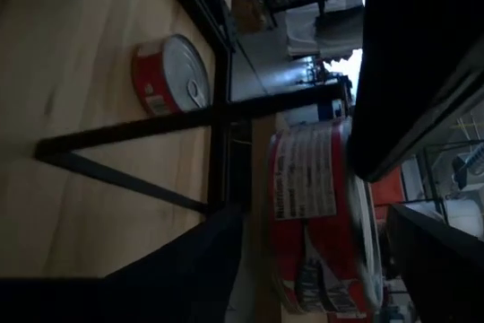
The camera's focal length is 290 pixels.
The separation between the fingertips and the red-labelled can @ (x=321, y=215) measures 0.016m.
